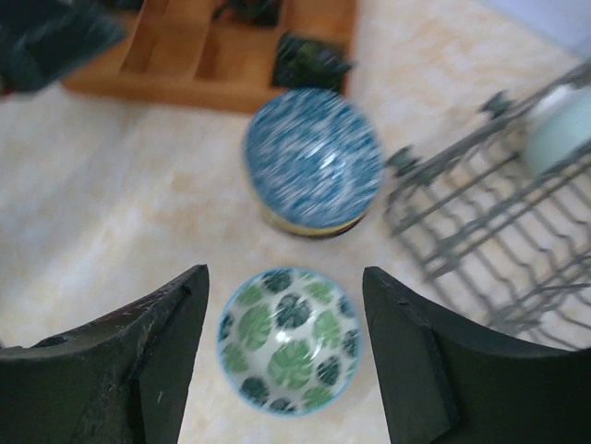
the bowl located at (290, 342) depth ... 35 cm
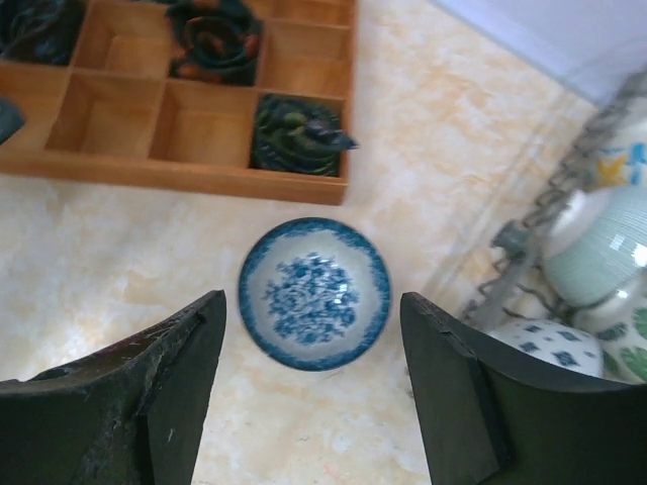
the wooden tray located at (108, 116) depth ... 39 cm
